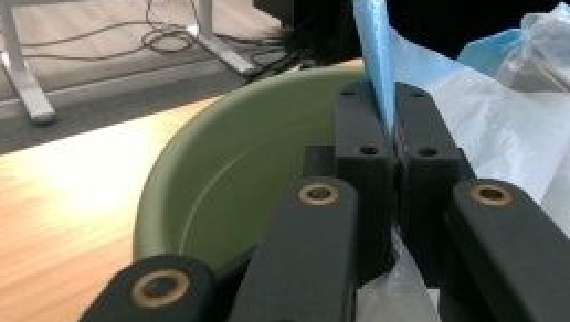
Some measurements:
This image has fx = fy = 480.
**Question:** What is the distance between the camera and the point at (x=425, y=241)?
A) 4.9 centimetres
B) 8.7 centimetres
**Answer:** B) 8.7 centimetres

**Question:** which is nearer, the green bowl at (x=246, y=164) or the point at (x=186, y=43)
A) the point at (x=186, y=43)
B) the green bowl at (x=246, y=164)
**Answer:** B) the green bowl at (x=246, y=164)

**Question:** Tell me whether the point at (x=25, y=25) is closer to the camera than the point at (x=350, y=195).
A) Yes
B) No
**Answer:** B) No

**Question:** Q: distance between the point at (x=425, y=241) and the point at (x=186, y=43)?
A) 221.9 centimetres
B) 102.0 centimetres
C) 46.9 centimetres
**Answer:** A) 221.9 centimetres

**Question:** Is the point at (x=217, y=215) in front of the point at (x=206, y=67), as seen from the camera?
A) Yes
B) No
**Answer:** A) Yes

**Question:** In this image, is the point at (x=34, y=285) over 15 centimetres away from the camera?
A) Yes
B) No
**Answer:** A) Yes

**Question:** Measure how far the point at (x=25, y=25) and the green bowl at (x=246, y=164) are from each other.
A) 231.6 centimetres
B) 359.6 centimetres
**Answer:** A) 231.6 centimetres

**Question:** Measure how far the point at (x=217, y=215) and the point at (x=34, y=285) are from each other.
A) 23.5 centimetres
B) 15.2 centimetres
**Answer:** A) 23.5 centimetres

